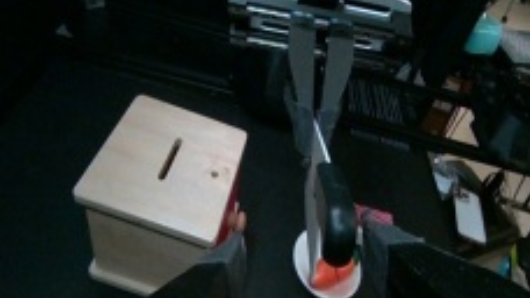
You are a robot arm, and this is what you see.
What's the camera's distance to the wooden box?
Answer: 15.0 in
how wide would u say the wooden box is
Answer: 5.8 in
